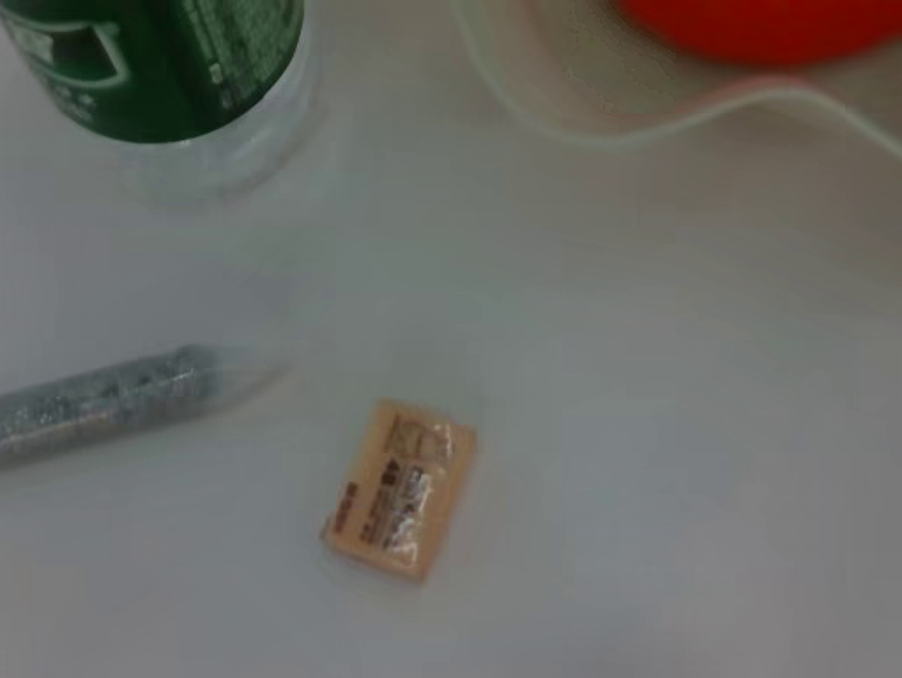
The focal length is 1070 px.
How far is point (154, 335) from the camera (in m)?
0.24
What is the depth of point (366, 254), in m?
0.24
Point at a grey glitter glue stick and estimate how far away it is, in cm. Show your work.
Position in the image: (20, 427)
Opposite edges: (10, 393), (28, 461)
Apparent size = sqrt((28 - 10)**2 + (461 - 393)**2) = 70 px
Real size ~ 1.5 cm
Distance = focal length * real size / apparent size = 1070 * 1.5 / 70 = 22.9 cm
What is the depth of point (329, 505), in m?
0.23
